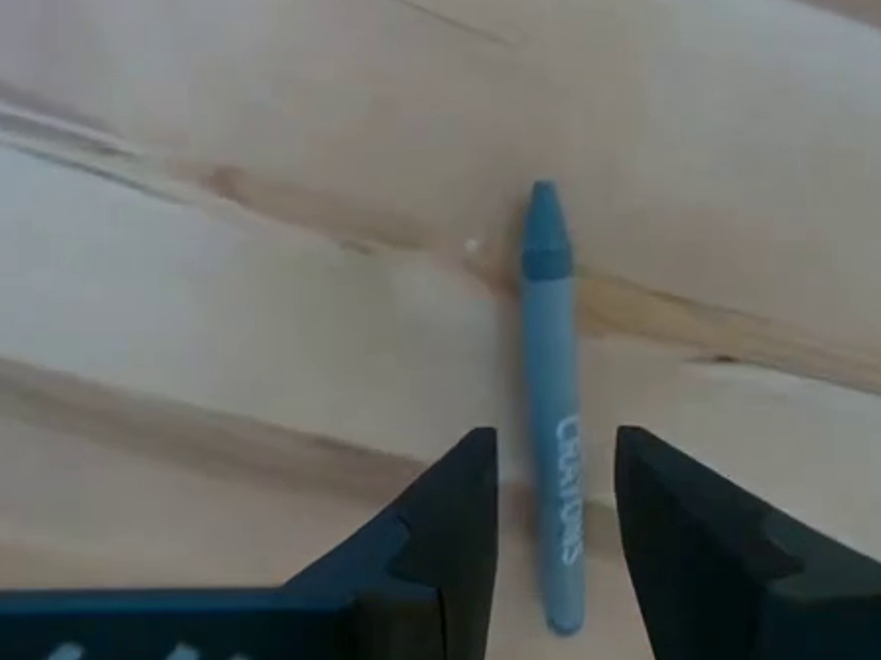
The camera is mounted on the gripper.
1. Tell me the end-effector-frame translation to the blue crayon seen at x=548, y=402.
Left 0.003 metres, up 0.009 metres, forward 0.001 metres
